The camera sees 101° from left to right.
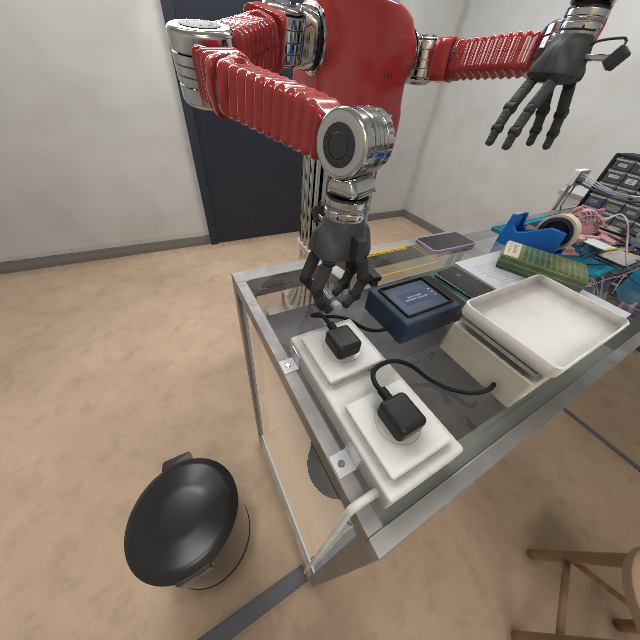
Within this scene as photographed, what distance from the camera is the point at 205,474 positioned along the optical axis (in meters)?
0.674

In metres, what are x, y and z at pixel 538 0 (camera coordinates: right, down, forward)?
(1.459, -2.133, 1.733)

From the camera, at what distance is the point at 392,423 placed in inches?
10.23

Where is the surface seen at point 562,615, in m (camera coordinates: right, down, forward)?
(0.648, 0.790, 0.694)

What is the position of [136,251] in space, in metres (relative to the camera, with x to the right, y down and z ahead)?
(-1.451, -0.542, 2.052)

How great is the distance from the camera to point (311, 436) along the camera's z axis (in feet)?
1.044

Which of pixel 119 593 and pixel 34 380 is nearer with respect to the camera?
pixel 119 593

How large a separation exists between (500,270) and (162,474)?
1004 millimetres

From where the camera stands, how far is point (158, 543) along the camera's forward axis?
1.860 feet

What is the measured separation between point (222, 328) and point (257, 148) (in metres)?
1.436

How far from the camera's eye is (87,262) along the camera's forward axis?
1.934 meters

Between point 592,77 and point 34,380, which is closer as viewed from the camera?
point 34,380

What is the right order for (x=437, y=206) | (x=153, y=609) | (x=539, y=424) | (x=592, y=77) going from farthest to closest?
(x=437, y=206), (x=592, y=77), (x=153, y=609), (x=539, y=424)

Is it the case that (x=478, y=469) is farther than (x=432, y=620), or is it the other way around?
(x=432, y=620)

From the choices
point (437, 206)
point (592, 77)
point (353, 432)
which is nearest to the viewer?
point (353, 432)

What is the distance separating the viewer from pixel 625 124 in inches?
61.40

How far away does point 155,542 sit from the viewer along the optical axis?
1.864 ft

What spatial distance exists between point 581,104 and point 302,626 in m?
3.032

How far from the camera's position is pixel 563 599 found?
717mm

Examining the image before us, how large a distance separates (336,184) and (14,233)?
7.947 feet

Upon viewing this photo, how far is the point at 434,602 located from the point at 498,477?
532mm

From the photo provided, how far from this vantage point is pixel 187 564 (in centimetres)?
55.4

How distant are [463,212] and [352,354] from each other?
2828 mm
